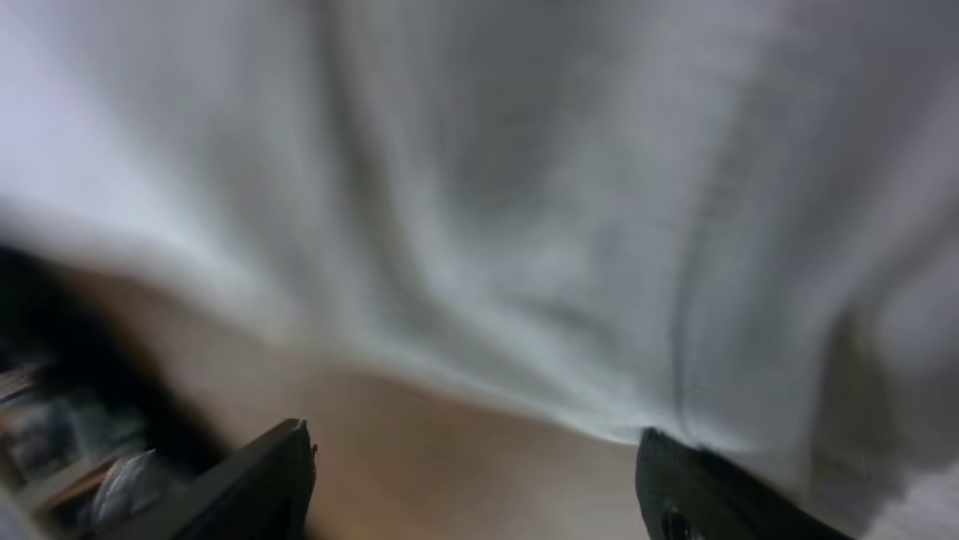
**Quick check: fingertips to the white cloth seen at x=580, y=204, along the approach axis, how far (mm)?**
Roughly 19 mm.

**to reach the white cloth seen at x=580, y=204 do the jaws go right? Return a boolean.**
True

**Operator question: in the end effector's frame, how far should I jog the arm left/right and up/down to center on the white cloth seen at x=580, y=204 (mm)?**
Right by 20 mm, then up by 43 mm.

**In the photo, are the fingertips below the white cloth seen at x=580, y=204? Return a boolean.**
True.

